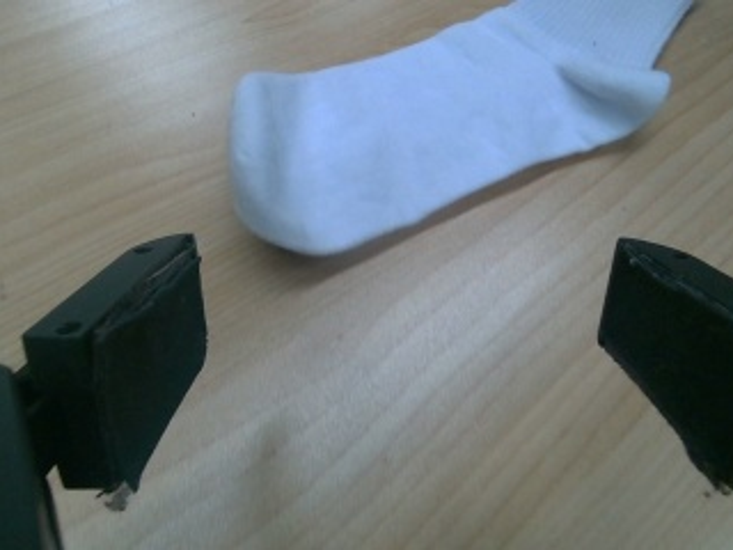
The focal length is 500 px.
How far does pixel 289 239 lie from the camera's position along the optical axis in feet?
0.52

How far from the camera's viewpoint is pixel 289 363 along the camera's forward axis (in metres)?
0.15

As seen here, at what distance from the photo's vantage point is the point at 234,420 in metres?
0.15

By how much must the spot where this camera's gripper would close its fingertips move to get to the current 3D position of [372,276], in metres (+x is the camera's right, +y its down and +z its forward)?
(-0.004, 0.005, 0.064)

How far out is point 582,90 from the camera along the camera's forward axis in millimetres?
202

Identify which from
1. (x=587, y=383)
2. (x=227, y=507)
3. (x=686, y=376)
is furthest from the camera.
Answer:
(x=587, y=383)

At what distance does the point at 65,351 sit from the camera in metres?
0.07

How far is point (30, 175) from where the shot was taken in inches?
7.40

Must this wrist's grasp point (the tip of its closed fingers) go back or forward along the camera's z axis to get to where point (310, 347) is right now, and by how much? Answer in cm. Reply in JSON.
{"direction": "forward", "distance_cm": 5.0}

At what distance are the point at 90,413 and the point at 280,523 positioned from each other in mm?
82

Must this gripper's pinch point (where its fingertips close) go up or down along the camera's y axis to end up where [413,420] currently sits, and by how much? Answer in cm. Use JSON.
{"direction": "down", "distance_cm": 4.8}

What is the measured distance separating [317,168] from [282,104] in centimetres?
3.2

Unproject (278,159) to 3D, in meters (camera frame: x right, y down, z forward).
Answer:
(-0.031, -0.040, 0.172)

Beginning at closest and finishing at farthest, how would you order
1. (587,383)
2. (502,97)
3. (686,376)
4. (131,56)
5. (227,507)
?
(686,376) < (227,507) < (587,383) < (502,97) < (131,56)

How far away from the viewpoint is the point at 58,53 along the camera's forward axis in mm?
224

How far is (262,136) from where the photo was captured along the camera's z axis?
167mm

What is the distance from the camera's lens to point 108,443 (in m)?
0.07

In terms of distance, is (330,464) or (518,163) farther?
(518,163)

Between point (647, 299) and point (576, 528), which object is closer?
point (647, 299)

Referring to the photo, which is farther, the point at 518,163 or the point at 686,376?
the point at 518,163

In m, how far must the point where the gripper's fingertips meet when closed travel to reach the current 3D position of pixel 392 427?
0.06

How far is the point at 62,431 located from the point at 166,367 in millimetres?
18

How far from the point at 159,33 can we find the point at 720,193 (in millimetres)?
254

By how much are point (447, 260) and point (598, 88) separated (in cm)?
9.8

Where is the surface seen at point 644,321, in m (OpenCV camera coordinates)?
(0.049, 0.008, 0.087)

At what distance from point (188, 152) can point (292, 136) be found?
43 mm

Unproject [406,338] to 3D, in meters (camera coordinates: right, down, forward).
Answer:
(0.013, 0.020, 0.161)
